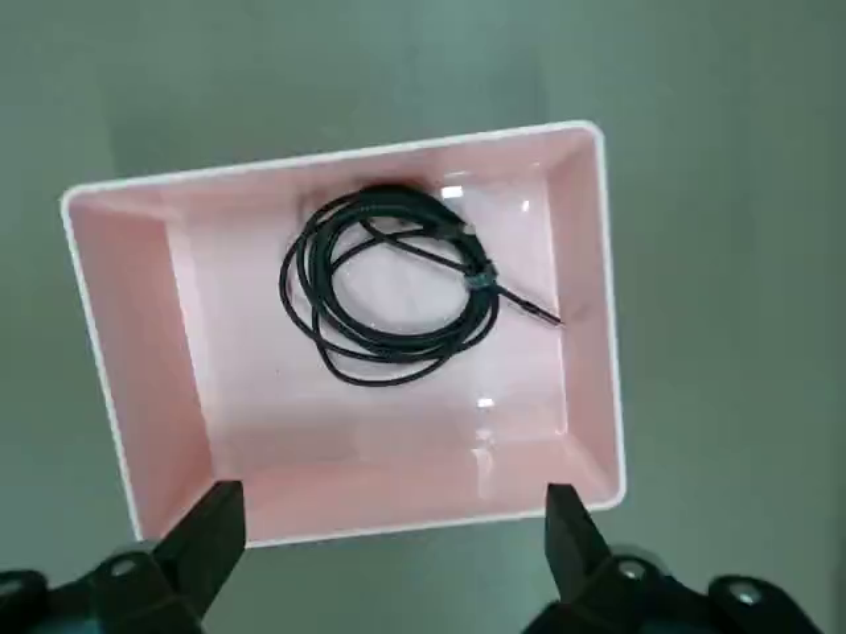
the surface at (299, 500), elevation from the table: 4.9 centimeters.
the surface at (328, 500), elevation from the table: 5.5 centimeters.
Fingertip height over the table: 26.1 centimeters.
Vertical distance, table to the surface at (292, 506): 5.6 centimeters.
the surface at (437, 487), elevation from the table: 5.5 centimeters.
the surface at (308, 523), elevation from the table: 8.1 centimeters.
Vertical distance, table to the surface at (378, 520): 8.9 centimeters.
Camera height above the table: 40.7 centimeters.
